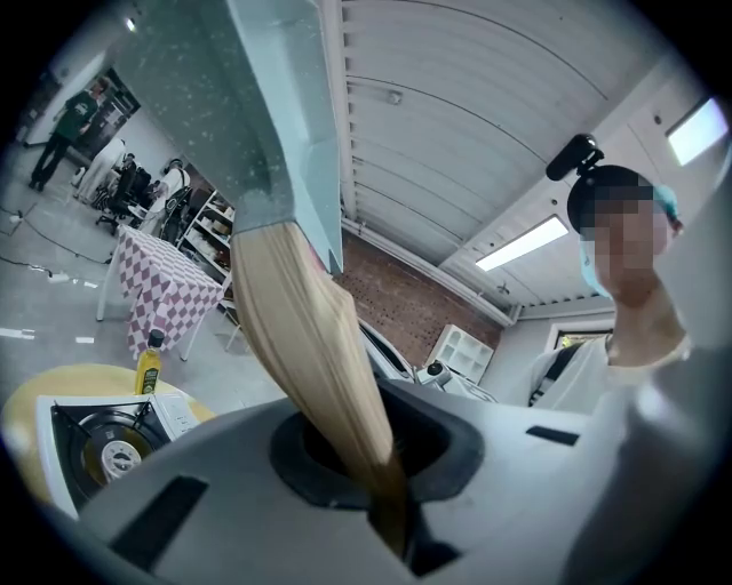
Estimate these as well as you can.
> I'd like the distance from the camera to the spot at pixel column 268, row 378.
About 1.71 m
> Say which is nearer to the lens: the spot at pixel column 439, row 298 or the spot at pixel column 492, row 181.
The spot at pixel column 492, row 181
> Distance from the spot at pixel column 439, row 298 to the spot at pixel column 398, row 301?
About 0.78 m
